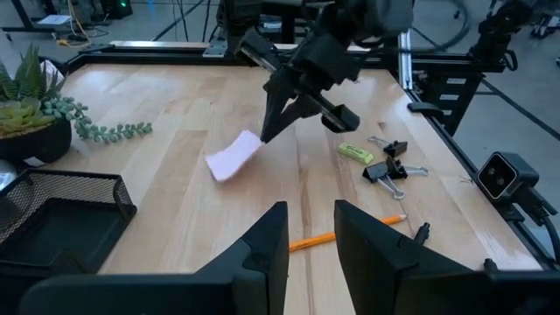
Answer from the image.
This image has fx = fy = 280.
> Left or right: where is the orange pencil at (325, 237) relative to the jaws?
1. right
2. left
1.
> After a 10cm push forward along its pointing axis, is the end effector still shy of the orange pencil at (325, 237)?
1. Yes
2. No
1.
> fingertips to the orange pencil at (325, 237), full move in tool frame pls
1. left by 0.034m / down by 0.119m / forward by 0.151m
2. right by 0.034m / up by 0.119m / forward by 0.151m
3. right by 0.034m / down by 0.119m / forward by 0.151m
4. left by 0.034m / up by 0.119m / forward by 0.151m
3.
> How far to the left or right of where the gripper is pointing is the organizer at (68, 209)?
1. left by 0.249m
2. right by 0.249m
1.
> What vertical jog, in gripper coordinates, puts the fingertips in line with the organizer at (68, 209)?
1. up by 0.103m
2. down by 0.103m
2.
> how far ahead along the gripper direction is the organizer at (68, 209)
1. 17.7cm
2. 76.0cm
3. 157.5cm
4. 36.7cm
1.
